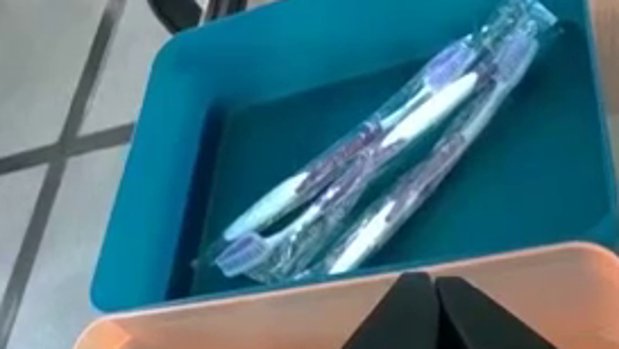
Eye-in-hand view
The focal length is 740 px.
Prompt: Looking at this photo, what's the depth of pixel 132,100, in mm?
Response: about 2304 mm

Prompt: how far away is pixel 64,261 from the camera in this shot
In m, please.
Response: about 2.035 m

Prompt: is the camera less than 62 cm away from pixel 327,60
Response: yes

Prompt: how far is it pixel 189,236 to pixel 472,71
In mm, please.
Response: about 190 mm

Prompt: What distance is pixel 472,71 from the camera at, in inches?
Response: about 14.8 in

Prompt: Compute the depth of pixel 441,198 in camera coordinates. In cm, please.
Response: about 37.7 cm

